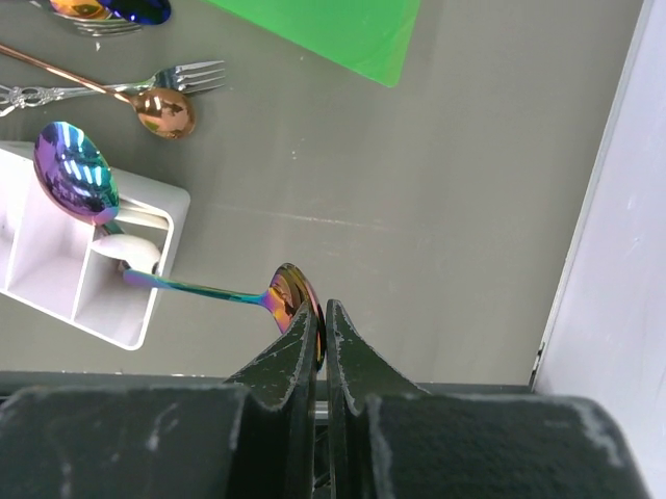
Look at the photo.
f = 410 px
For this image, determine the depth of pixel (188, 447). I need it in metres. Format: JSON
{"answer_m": 0.030}
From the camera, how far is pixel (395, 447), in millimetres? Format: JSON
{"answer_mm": 31}
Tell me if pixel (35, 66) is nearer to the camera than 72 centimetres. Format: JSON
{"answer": true}
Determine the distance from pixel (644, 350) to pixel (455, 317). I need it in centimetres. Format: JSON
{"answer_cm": 20.0}
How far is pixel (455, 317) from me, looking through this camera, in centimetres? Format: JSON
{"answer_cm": 47.9}
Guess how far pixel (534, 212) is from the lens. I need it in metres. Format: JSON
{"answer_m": 0.464}
